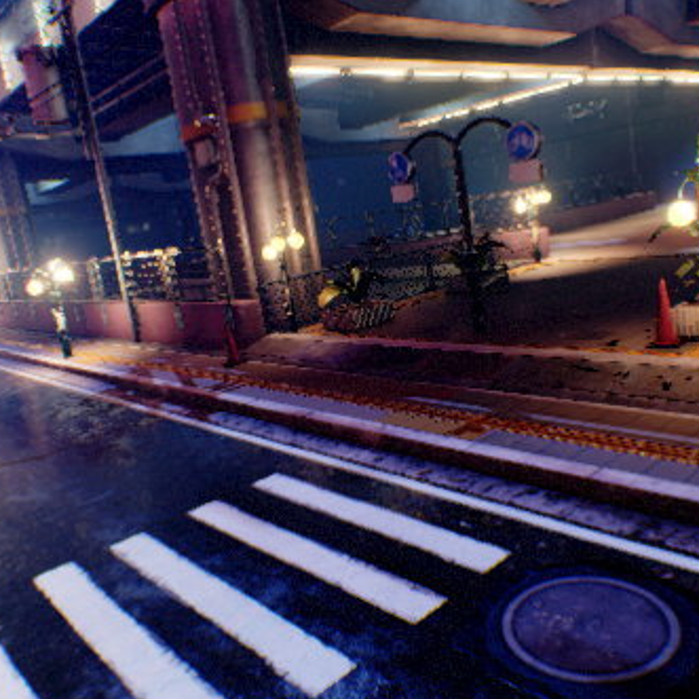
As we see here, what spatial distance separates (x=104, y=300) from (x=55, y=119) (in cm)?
508

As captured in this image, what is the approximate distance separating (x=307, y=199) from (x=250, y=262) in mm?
1924

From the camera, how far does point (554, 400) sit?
307 inches

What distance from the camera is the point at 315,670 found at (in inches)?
166

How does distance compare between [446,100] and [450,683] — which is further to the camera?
[446,100]

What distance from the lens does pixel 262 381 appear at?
1118cm

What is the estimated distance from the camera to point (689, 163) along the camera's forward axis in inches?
1931

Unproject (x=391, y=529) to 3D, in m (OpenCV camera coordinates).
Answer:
(0.37, 1.52, 5.84)

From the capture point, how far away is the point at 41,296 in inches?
1281

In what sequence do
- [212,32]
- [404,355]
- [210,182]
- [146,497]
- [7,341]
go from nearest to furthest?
[146,497] → [404,355] → [212,32] → [210,182] → [7,341]

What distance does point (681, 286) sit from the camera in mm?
12600

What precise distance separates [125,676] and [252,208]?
1192 centimetres

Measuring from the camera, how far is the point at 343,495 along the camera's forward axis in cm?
670

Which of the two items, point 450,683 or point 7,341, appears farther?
point 7,341

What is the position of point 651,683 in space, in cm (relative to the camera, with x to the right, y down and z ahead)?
(161, 177, 363)

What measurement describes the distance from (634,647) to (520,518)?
1760mm

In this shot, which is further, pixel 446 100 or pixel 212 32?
pixel 446 100

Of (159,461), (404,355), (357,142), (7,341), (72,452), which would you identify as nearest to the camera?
(159,461)

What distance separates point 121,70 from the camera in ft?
87.5

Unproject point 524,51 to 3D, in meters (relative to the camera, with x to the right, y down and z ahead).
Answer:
(5.83, -9.91, 21.79)

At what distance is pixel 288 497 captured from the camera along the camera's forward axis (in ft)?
22.5

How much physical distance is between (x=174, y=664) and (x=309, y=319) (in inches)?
442

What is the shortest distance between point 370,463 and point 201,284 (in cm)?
3095
